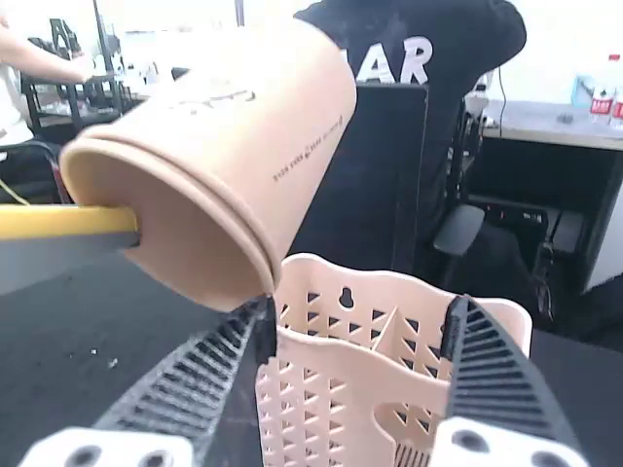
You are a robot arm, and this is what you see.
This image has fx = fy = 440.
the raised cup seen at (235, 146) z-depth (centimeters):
14
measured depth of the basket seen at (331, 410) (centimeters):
25
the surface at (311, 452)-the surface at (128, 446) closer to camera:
surface at (128, 446)
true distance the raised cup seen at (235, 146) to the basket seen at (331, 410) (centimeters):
18
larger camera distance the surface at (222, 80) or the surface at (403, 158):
surface at (403, 158)
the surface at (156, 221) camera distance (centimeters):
15
